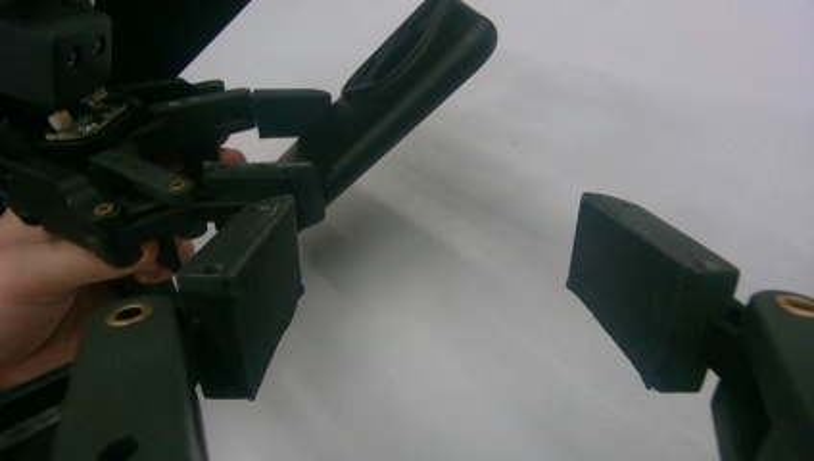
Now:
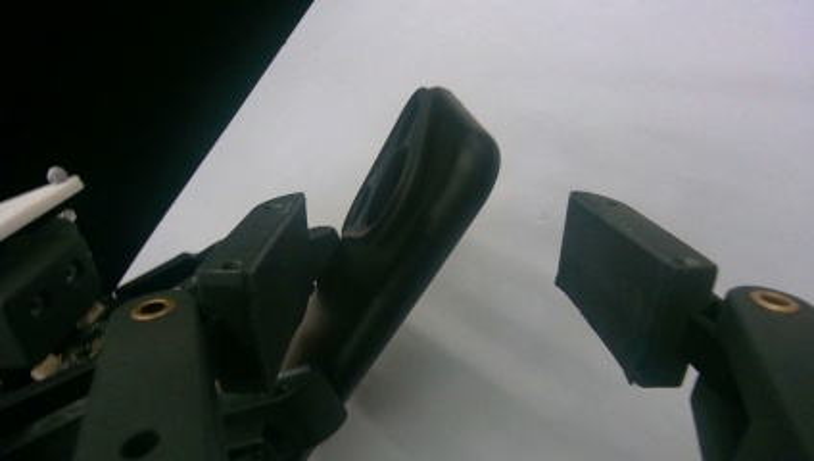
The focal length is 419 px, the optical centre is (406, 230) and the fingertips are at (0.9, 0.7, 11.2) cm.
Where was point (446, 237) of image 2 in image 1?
[442, 89]
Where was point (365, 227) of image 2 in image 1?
[370, 82]
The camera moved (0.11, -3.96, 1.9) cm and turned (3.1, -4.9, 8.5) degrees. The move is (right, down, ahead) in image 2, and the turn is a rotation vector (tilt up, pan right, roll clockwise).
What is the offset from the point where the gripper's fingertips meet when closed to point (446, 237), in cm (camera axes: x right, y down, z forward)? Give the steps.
In image 1: (442, 89)
Lens distortion: small
With the camera's turn undone = (442, 89) rotated by (-3.1, 4.9, -8.5) degrees = (458, 106)
Disparity in y = 106 − 237 = -131 px
Pixels from centre = 106 − 230 = -124 px
Depth = (focal length × move down − pixels from centre × move ahead) / disparity = (419 × (-3.96) − (-124) × 1.9) / (-131) = (-1659.24 − (-235.6)) / (-131) = -1423.64 / (-131) = 10.9 cm
Right of the camera = (x − centre x) × depth / focal length = (446 − 406) × 10.9 / 419 = 1.0 cm
Down from the camera = (y − centre y) × depth / focal length = (237 − 230) × 10.9 / 419 = 0.2 cm
Offset = (right, down, depth) − fingertips = (1.0, 0.2, 10.9) − (0.9, 0.7, 11.2) = (0.1, -0.5, -0.3) cm
Would the fingertips close on that exact spot? yes
